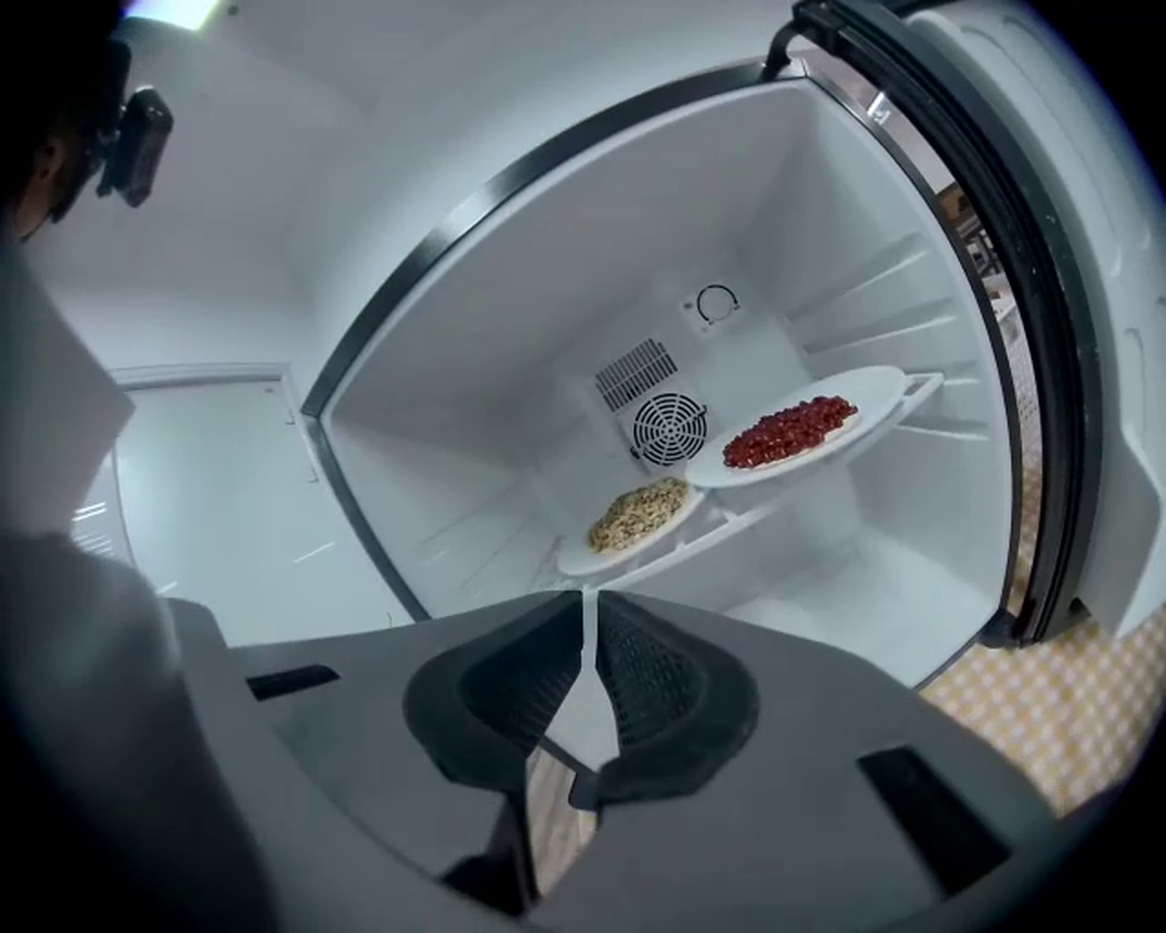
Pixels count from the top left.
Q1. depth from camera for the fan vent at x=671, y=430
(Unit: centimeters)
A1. 29.7cm

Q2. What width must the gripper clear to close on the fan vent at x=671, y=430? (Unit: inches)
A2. 3.2in

